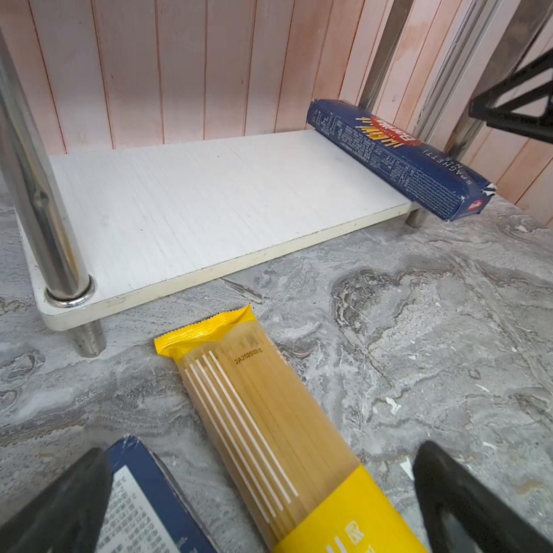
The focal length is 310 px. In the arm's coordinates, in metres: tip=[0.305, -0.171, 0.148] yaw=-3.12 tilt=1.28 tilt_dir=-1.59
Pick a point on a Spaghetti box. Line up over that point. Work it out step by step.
Spaghetti box: at (429, 177)
Going straight down, the gripper lands at: (225, 549)
Offset right in the picture ≈ 0.206 m
Offset up in the picture ≈ 0.306 m
Picture right, in the arm's axes = (cos(yaw), sin(yaw)) = (cos(-3.12), sin(-3.12)) = (-1.000, -0.022)
Picture up, in the arm's axes = (-sin(yaw), cos(yaw)) = (0.022, -1.000)
Move = offset right * picture right + offset up * picture up = 0.206 * (-1.000, -0.022) + 0.306 * (0.022, -1.000) = (-0.199, -0.311) m
New position = tip + move = (0.305, -0.171) + (-0.199, -0.311) = (0.106, -0.482) m
Distance to move = sqrt((-0.199)^2 + (-0.311)^2) = 0.369 m
Lined up to begin with (within 0.02 m)? 0.369 >= 0.02, so no
